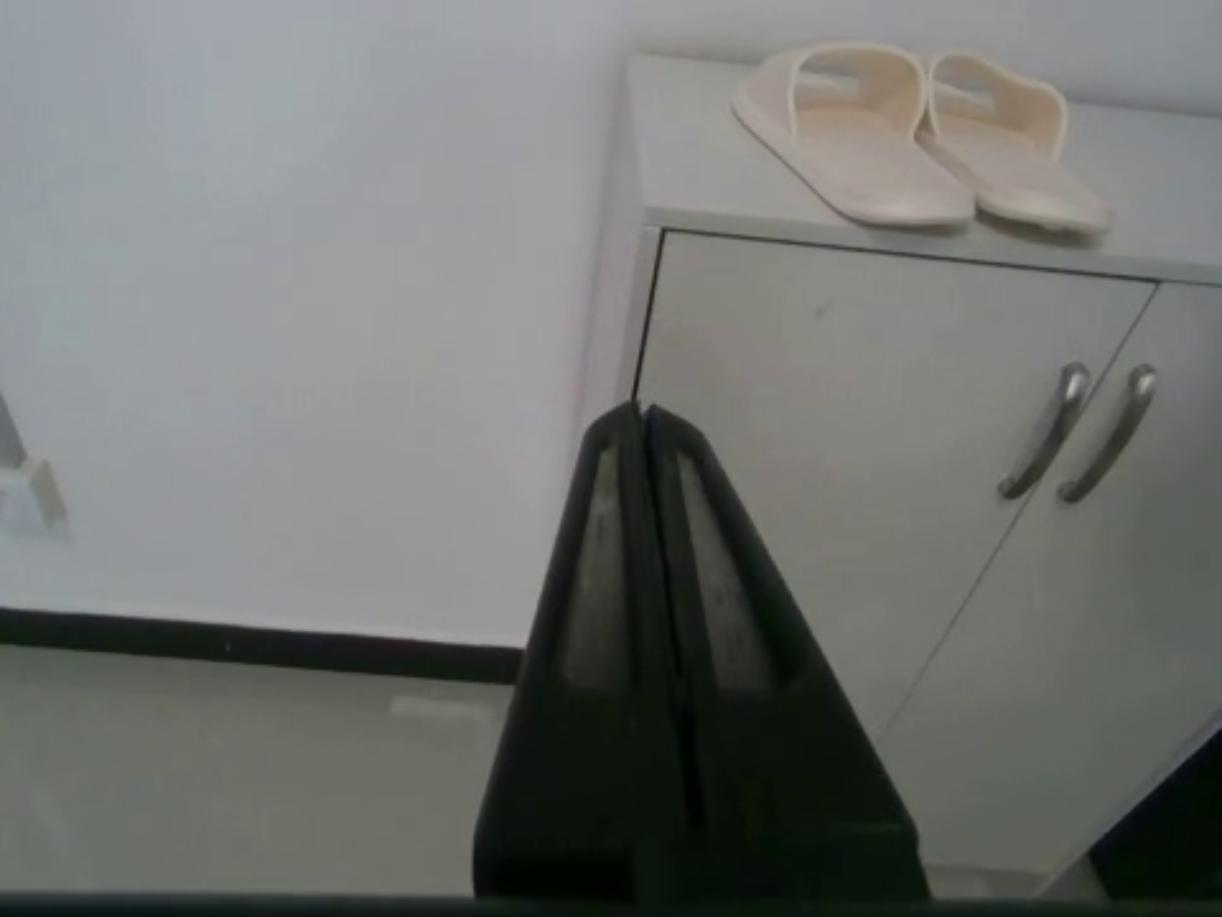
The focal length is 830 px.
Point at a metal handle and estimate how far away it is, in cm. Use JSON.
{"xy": [1062, 416], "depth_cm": 40.5}
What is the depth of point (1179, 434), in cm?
42.8
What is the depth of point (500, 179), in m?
0.608
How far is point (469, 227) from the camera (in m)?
0.631
